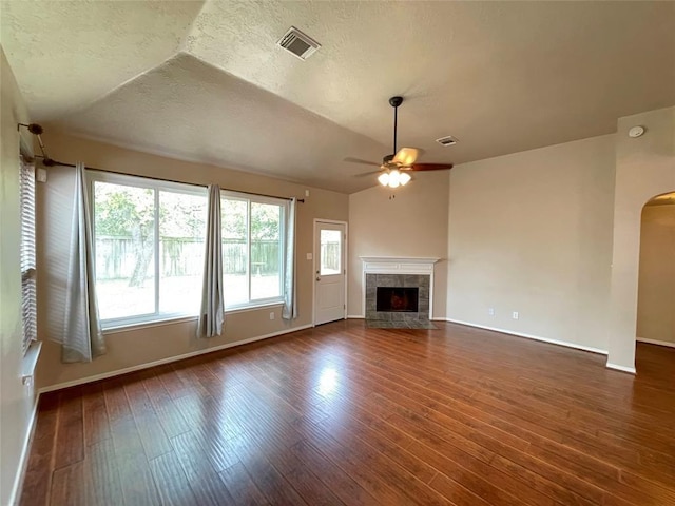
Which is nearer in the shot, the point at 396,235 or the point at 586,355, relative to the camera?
the point at 586,355

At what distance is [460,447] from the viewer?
212 cm

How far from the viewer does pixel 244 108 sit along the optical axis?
296 centimetres

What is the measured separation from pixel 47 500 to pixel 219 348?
245 cm

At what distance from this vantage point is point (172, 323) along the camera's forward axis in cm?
365

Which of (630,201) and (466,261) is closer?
(630,201)

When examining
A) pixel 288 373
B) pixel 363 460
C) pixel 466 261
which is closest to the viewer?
pixel 363 460

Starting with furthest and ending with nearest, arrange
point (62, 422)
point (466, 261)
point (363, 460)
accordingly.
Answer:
point (466, 261) > point (62, 422) > point (363, 460)

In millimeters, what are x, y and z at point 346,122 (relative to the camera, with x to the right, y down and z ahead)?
(114, -1656, 3463)

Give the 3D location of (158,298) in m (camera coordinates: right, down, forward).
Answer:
(-2.36, 0.60, 3.59)

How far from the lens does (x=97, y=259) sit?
10.2ft

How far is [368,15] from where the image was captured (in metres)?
1.91

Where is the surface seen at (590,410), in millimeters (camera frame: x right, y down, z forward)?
(2415, 1508, 2604)

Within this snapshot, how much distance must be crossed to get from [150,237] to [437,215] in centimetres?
502

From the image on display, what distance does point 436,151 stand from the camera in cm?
451

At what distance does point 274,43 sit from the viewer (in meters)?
2.15

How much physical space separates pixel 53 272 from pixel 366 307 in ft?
15.8

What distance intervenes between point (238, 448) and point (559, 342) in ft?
16.1

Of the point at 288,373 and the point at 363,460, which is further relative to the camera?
the point at 288,373

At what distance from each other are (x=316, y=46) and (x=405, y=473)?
10.7 ft

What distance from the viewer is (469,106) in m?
3.14

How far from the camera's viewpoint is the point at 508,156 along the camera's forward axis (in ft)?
15.9

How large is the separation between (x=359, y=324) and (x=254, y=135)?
3924 millimetres
